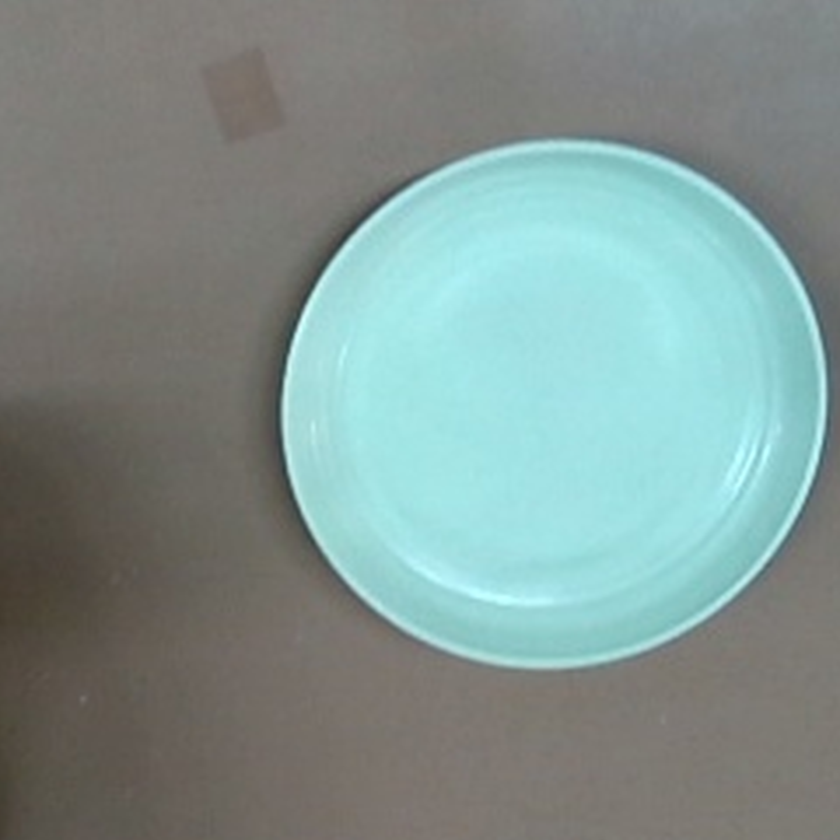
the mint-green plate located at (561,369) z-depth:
20.2in
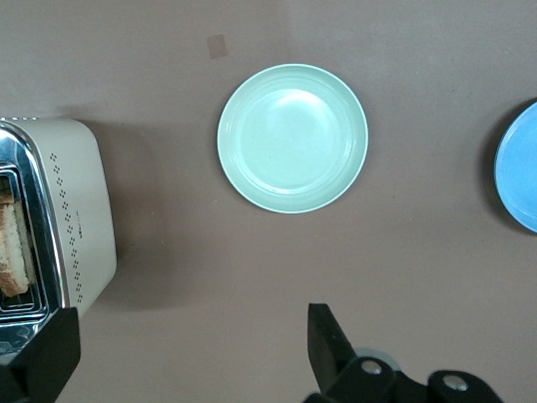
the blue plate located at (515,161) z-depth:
20.5in
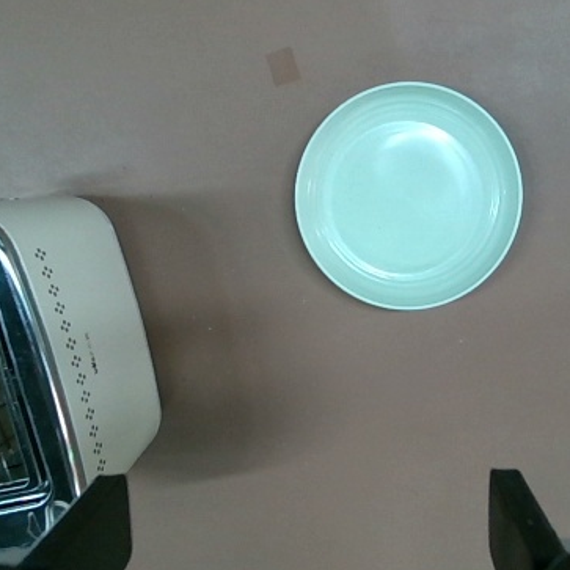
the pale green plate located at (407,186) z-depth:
21.6in
